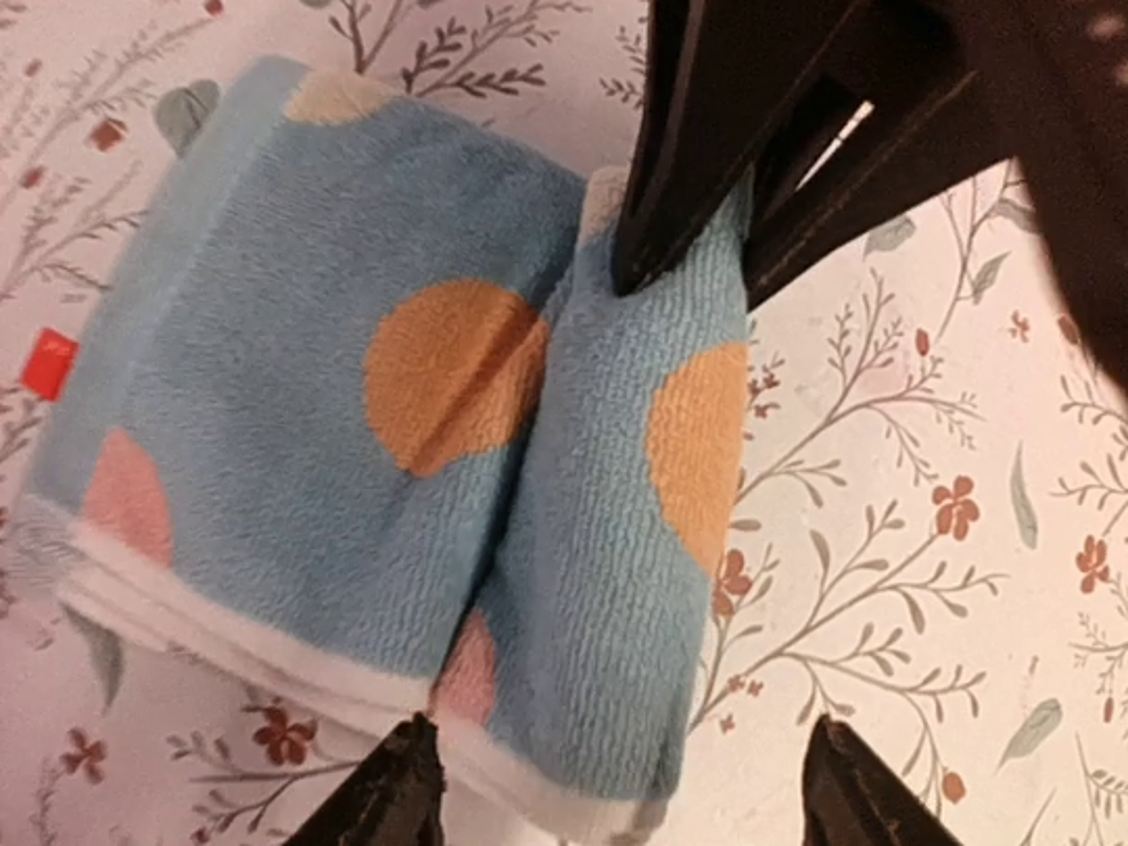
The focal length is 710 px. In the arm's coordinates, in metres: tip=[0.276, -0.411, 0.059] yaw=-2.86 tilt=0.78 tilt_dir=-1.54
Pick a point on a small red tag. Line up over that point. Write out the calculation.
Small red tag: pixel (53, 354)
Going straight down, the gripper lands at: (610, 745)
Error right in the picture ≈ -0.128 m
Error up in the picture ≈ 0.070 m
Picture right, in the arm's axes = (cos(yaw), sin(yaw)) = (cos(-2.86), sin(-2.86)) = (-0.961, -0.278)
Picture up, in the arm's axes = (-sin(yaw), cos(yaw)) = (0.278, -0.961)
Move = error right × picture right + error up × picture up = -0.128 × (-0.961, -0.278) + 0.070 × (0.278, -0.961) = (0.142, -0.032) m
New position = tip + move = (0.276, -0.411) + (0.142, -0.032) = (0.418, -0.443) m
Distance to move = √(0.142² + (-0.032)²) = 0.146 m
Already lined up (within 0.02 m)? 0.146 ≥ 0.02, so no
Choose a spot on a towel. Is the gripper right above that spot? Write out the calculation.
Towel: pixel (372, 458)
Going straight down, the gripper lands at: (610, 745)
Error right in the picture ≈ -0.042 m
Error up in the picture ≈ 0.051 m
Picture right, in the arm's axes = (cos(yaw), sin(yaw)) = (cos(-2.86), sin(-2.86)) = (-0.961, -0.278)
Picture up, in the arm's axes = (-sin(yaw), cos(yaw)) = (0.278, -0.961)
Move = error right × picture right + error up × picture up = -0.042 × (-0.961, -0.278) + 0.051 × (0.278, -0.961) = (0.055, -0.037) m
New position = tip + move = (0.276, -0.411) + (0.055, -0.037) = (0.331, -0.448) m
Distance to move = √(0.055² + (-0.037)²) = 0.066 m
Lined up (within 0.02 m)? 0.066 ≥ 0.02, so no
